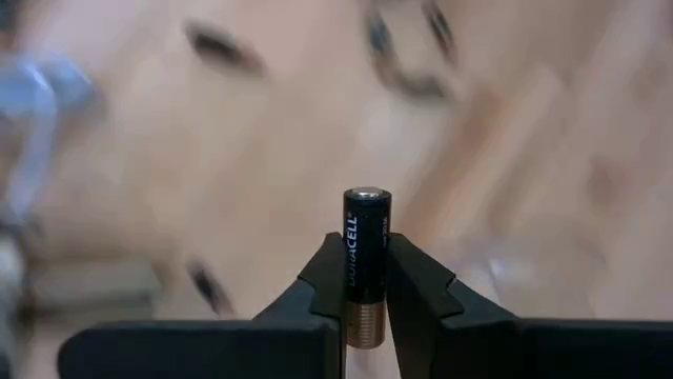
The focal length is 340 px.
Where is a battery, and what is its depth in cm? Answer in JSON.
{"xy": [365, 199], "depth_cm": 9.0}
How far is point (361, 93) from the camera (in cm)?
27.0
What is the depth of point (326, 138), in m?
0.265
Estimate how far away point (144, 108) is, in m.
0.243
